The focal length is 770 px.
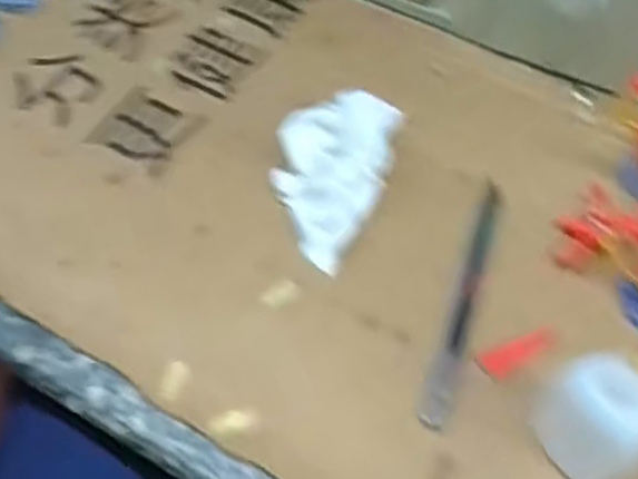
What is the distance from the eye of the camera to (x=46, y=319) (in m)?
0.377

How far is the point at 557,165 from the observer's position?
1.349 feet

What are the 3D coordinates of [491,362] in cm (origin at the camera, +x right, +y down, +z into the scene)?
(7.9, 5.7, 35.3)

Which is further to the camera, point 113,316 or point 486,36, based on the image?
point 486,36

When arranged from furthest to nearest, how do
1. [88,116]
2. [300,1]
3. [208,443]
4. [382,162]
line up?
[300,1], [88,116], [382,162], [208,443]

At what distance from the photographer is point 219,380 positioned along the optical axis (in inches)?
13.98

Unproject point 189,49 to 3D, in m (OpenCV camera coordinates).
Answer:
(-0.078, -0.115, 0.467)

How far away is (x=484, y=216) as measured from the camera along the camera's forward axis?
0.393 meters

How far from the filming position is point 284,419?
1.140 ft

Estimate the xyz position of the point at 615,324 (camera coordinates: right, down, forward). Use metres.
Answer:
(0.138, 0.040, 0.359)

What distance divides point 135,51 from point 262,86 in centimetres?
8.2

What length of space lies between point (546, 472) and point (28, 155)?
0.311 meters

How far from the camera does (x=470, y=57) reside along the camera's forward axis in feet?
1.485

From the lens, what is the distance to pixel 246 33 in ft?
1.561

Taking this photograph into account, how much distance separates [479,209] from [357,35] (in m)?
0.143

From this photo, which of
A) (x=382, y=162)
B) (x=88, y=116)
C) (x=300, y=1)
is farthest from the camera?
(x=300, y=1)

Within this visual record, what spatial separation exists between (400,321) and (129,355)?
0.421 ft

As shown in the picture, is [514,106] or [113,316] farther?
[514,106]

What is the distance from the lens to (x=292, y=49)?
0.471 metres

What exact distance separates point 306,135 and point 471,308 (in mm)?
122

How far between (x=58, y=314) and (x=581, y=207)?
0.269 m

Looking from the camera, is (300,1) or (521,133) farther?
(300,1)

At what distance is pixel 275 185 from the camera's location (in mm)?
402
